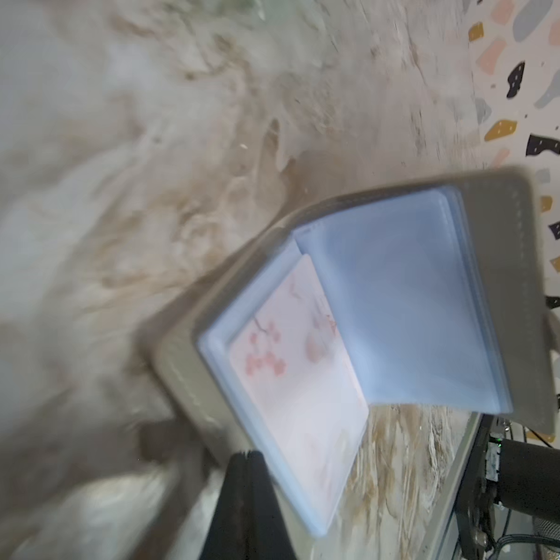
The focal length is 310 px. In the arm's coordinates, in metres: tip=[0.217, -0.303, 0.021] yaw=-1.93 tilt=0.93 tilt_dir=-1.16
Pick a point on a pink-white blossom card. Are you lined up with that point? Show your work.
Pink-white blossom card: pixel (292, 388)
Where the gripper would land, going straight down: (218, 465)
Offset right in the picture ≈ 0.017 m
Offset up in the picture ≈ 0.022 m
Picture right, in the arm's axes = (cos(yaw), sin(yaw)) = (cos(-1.93), sin(-1.93)) = (-0.352, -0.936)
Picture up, in the arm's axes = (-sin(yaw), cos(yaw)) = (0.936, -0.352)
Move = offset right * picture right + offset up * picture up = 0.017 * (-0.352, -0.936) + 0.022 * (0.936, -0.352) = (0.015, -0.024) m
Target = tip + move = (0.217, -0.303) + (0.015, -0.024) = (0.232, -0.327) m
Length of the move = sqrt(0.015^2 + (-0.024)^2) = 0.028 m
Lined up (within 0.02 m)? 0.028 >= 0.02, so no
